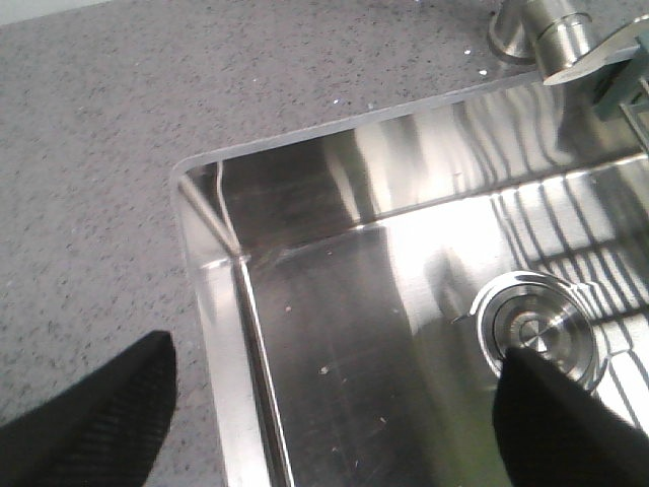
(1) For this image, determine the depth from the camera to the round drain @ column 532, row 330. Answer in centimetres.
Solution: 49.8
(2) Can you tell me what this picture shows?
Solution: It shows a stainless steel sink set into a speckled grey countertop, seen from above, with two dark gripper fingers at the bottom edge.
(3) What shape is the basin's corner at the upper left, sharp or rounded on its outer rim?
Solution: Slightly rounded
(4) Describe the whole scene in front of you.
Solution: You are looking down into an empty-looking metal sink with a round drain towards the right. A speckled grey counter surrounds it on the left and at the top, and a shiny metal fixture stands at the top right. Two dark, blurry gripper fingers reach in from the bottom of the view.
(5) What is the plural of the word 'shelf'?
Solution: The plural of 'shelf' is 'shelves'.
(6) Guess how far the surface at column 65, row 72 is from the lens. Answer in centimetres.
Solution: 40.0
